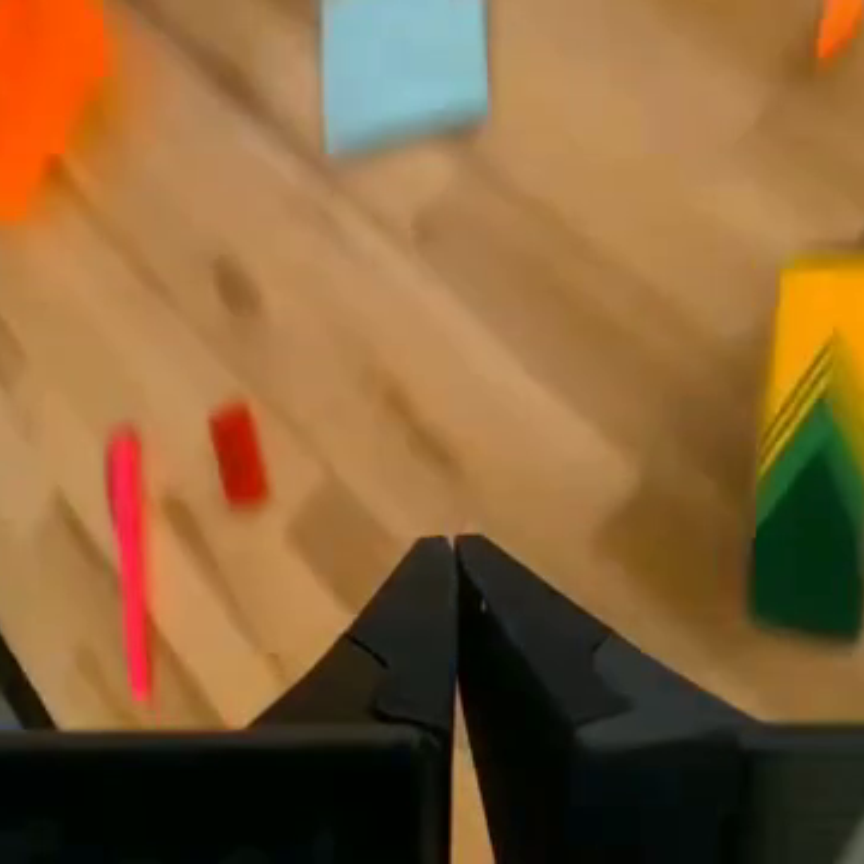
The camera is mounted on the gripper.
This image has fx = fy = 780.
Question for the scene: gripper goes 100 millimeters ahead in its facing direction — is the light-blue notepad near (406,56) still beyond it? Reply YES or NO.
YES.
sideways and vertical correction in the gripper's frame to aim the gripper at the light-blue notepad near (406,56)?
Left 2 millimeters / up 91 millimeters.
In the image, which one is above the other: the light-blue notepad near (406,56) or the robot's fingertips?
The light-blue notepad near (406,56).
